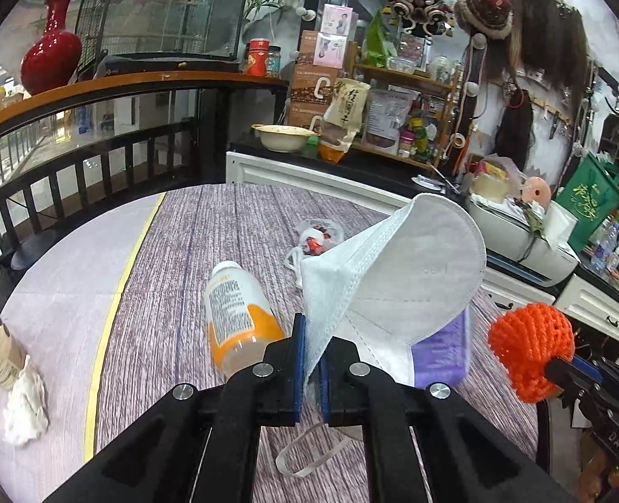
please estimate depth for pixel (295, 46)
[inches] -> Around 34.2 inches.
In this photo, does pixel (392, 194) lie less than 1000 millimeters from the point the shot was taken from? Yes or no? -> Yes.
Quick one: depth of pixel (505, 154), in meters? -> Around 0.719 meters.
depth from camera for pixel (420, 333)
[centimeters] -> Depth: 14.6 centimeters.
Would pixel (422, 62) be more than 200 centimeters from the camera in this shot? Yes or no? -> No.
